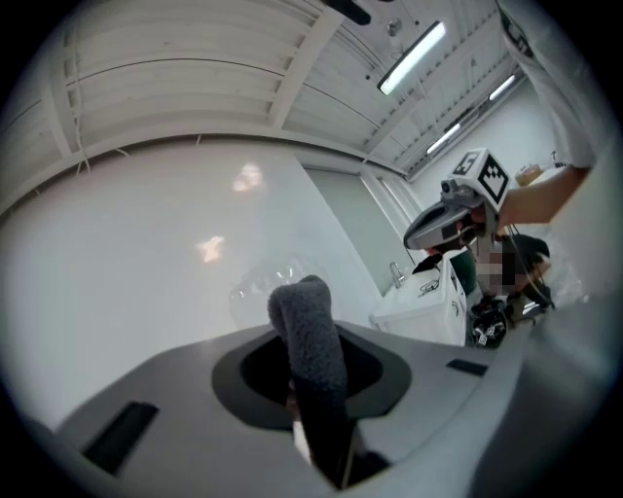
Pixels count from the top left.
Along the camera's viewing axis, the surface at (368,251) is 1.48 meters out.
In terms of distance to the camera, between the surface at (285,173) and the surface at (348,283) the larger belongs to the surface at (285,173).
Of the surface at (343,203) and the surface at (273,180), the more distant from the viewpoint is the surface at (343,203).
